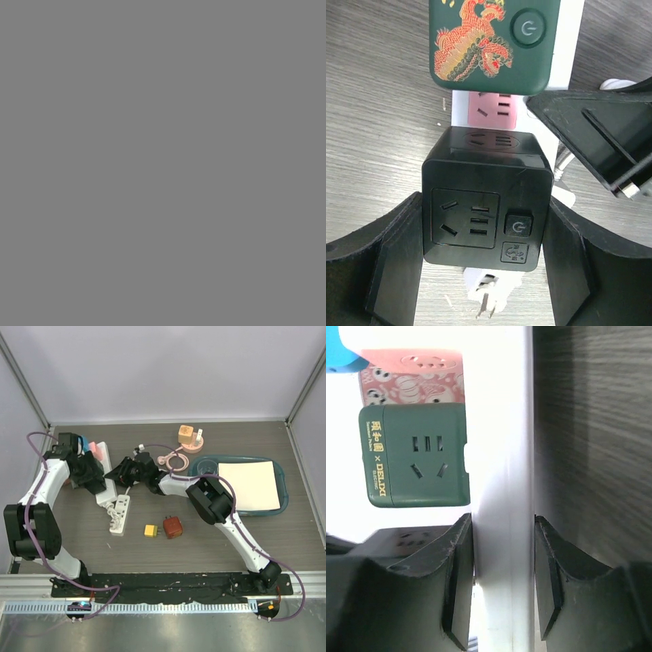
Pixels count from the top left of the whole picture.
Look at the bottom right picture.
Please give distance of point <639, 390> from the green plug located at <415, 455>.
0.113m

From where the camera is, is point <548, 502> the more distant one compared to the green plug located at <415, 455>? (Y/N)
Y

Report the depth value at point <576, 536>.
0.151m

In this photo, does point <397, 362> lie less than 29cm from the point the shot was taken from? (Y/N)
Y

